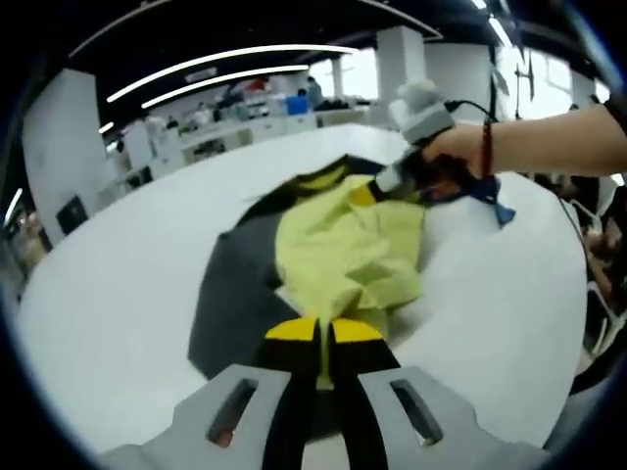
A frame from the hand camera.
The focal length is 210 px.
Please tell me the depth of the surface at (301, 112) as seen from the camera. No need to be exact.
Roughly 223 cm

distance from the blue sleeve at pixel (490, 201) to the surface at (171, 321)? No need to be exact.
Roughly 53 cm

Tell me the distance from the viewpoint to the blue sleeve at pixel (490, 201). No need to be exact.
Roughly 30 cm

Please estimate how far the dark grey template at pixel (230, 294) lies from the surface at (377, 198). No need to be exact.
Roughly 20 cm

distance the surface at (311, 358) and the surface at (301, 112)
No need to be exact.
Roughly 263 cm

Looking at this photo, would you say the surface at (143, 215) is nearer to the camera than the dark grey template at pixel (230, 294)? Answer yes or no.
No

